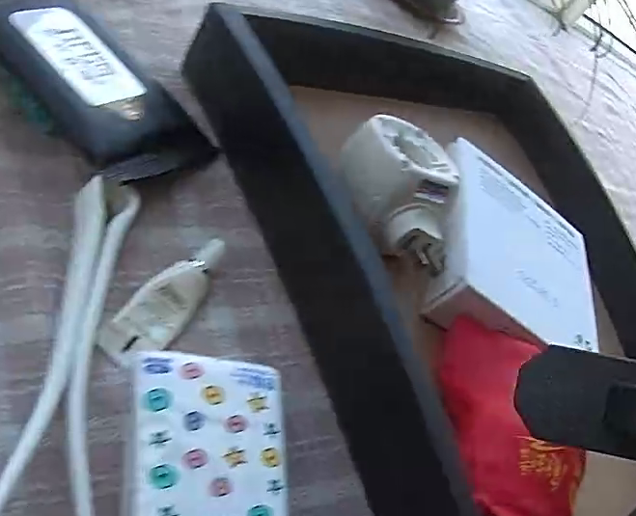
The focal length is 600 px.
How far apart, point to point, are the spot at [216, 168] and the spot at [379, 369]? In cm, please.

approx. 12.7 cm

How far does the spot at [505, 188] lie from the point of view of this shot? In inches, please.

approx. 14.0 in

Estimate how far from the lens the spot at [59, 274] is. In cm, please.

approx. 21.1 cm

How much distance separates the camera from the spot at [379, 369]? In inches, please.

approx. 9.0 in

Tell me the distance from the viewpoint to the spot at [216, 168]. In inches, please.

approx. 11.3 in

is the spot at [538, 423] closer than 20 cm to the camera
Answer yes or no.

yes

